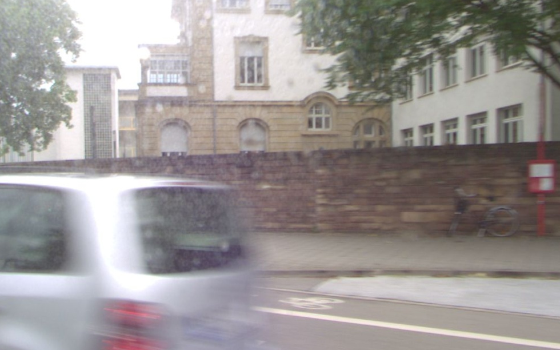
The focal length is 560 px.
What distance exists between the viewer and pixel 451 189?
15107 millimetres

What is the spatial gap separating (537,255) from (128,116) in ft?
183

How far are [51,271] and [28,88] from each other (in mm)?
25068

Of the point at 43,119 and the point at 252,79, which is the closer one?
the point at 43,119

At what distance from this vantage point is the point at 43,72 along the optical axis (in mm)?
25610

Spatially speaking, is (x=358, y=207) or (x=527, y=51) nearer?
(x=527, y=51)

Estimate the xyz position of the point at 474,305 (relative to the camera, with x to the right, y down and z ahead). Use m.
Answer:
(2.70, 1.77, 8.30)

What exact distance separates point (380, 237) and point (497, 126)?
41.1ft

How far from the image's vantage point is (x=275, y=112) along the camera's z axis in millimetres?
33624

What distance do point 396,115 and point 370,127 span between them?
11.2 ft

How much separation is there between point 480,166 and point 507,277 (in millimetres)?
5207

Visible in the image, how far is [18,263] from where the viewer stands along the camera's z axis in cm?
328

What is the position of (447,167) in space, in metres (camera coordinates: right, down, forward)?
(4.23, -0.18, 15.17)

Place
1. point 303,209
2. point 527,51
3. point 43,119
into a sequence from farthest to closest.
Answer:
point 43,119 > point 303,209 > point 527,51

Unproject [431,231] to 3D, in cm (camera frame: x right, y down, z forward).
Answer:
(388, 143, 1526)

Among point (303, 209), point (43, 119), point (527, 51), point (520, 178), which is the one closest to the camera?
point (527, 51)

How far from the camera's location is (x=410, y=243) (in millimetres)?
13810

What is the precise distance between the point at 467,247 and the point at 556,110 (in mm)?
11181

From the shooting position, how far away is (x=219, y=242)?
3.91 meters

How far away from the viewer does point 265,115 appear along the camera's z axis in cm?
3349

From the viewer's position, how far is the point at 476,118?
2691cm

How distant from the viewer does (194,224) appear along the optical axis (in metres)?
2.49
